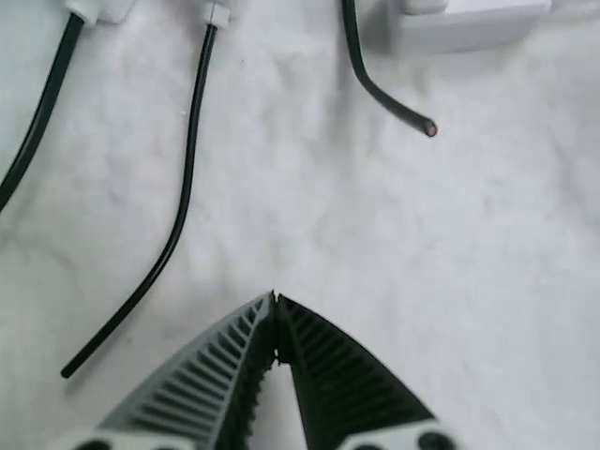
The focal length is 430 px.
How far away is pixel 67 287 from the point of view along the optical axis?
141 mm

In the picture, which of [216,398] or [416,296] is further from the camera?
[416,296]

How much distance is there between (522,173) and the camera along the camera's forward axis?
0.432 feet

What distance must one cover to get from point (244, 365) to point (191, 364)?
1.2 centimetres

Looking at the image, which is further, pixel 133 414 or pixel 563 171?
pixel 563 171

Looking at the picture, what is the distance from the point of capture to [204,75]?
0.144 metres

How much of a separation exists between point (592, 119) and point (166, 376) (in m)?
0.142

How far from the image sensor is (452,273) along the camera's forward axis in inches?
5.13

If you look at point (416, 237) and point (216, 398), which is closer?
point (216, 398)

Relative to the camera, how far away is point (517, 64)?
5.33 inches

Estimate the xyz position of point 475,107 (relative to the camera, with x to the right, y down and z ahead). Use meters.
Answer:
(0.058, -0.036, 0.135)

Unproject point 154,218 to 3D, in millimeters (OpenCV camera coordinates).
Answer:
(-45, -1, 141)

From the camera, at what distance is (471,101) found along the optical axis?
0.445 ft

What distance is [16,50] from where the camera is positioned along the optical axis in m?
0.155

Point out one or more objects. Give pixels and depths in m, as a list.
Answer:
- white block [459, 22]: 0.130 m

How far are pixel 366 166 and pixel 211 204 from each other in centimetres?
5.2

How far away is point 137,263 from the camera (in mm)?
140

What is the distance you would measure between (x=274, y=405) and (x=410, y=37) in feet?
0.400
